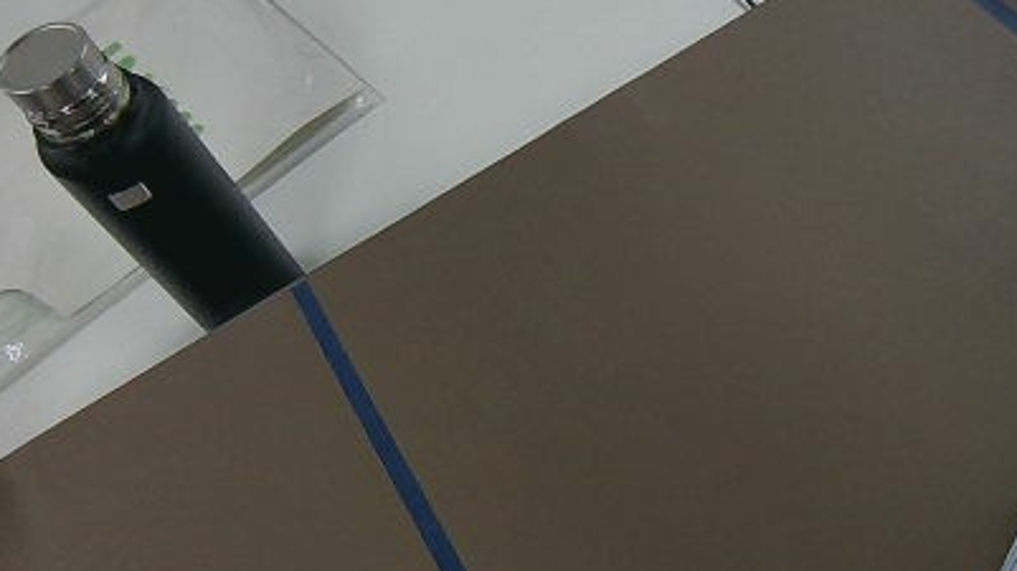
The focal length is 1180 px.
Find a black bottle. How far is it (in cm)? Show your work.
Pixel: (112, 138)
Edge pixels: (91, 211), (192, 131)
Size in the image = √((192 − 91)² + (211 − 131)²) = 129 px
Physical size ≈ 6.6 cm
Distance = focal length × physical size / size in the image = 1180 × 6.6 / 129 = 60.4 cm
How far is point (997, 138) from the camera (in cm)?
60.3
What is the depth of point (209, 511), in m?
0.570
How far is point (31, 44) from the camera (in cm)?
58.2
